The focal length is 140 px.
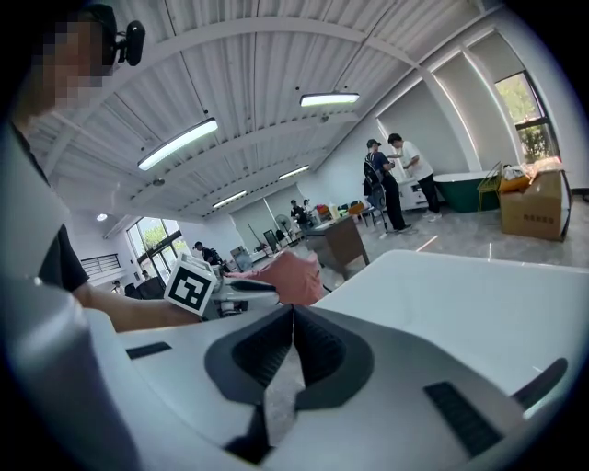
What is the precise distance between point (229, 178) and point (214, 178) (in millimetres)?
478

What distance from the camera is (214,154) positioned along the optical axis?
2130 mm

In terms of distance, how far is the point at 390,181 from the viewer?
2.022 meters

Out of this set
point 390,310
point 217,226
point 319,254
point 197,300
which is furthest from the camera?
point 217,226

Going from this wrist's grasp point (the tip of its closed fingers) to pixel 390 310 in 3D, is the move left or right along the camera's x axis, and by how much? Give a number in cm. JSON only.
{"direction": "right", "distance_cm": 60.4}

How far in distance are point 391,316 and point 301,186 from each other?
485.6 cm

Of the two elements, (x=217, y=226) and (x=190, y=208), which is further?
(x=217, y=226)

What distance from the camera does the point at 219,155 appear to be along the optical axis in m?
2.159

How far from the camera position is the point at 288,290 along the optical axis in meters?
1.053

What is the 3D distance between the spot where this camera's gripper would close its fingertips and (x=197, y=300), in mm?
171

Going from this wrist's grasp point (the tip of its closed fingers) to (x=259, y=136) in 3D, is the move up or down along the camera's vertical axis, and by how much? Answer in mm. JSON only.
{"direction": "up", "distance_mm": 1962}

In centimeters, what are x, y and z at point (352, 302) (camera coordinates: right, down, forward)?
(31.6, 37.8, 71.8)

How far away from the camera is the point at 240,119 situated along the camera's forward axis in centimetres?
179.2

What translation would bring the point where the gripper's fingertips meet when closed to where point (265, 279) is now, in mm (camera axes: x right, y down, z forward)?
(-220, 264, 871)

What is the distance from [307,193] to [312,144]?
170.4 centimetres

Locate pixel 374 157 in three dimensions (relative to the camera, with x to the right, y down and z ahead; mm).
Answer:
(1329, -1342, 2020)

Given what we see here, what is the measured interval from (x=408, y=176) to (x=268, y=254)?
4.876m

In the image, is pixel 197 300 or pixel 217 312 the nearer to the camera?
pixel 197 300

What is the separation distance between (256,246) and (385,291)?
465.7 cm

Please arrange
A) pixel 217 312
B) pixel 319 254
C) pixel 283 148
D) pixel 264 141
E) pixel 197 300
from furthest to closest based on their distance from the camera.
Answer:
1. pixel 283 148
2. pixel 264 141
3. pixel 319 254
4. pixel 217 312
5. pixel 197 300

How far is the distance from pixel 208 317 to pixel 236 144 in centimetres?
289.3

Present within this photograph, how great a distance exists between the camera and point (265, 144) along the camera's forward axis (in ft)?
9.476

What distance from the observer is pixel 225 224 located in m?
4.830

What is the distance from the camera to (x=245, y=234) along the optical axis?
4849 mm

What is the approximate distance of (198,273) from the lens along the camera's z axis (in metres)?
0.186

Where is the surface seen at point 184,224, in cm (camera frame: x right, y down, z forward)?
(-436.6, -42.9, 455.7)

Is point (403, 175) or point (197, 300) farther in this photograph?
point (403, 175)
